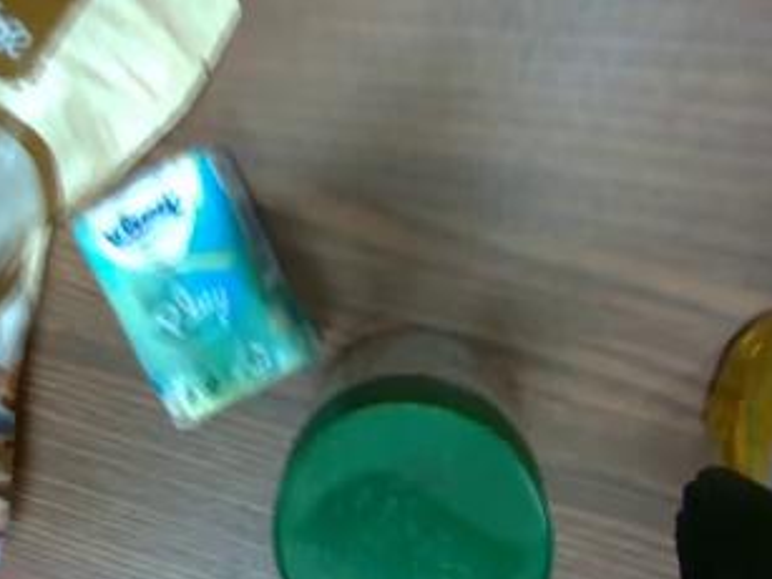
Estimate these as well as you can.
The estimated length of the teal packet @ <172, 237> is 7.5 centimetres.
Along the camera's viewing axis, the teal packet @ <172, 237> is 25.4 centimetres out.
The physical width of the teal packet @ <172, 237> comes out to 5.2 centimetres.
